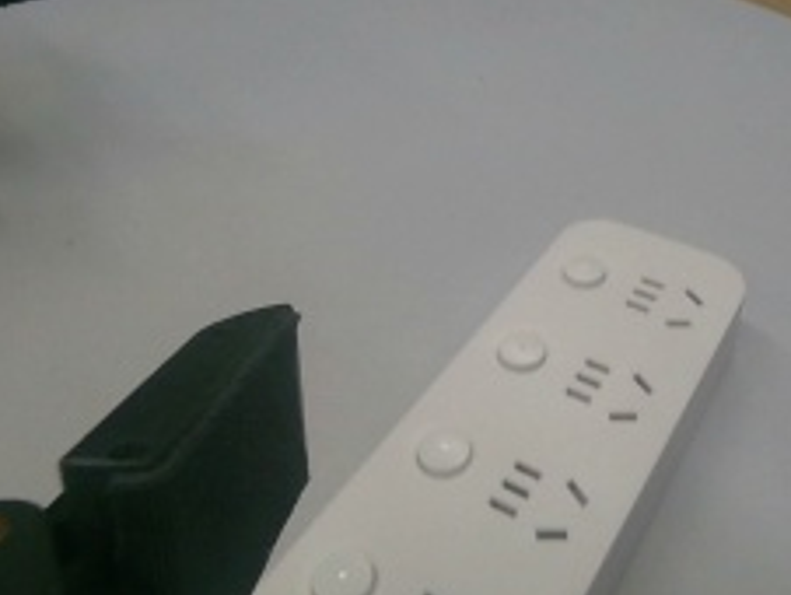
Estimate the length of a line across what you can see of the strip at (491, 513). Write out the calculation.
Physical span: about 6.6 cm
Edges: (380, 447), (597, 576)
Apparent span = sqrt((597 - 380)^2 + (576 - 447)^2) = 252 px
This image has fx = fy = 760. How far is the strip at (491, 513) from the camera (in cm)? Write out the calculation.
Distance from the camera = focal length * physical span / apparent span = 760 * 6.6 / 252 = 19.9 cm
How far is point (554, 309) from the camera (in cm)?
24.4
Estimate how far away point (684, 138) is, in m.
0.38
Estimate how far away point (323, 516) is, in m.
0.19
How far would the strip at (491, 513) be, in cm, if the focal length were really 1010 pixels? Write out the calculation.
Distance from the camera = focal length * physical span / apparent span = 1010 * 6.6 / 252 = 26.5 cm
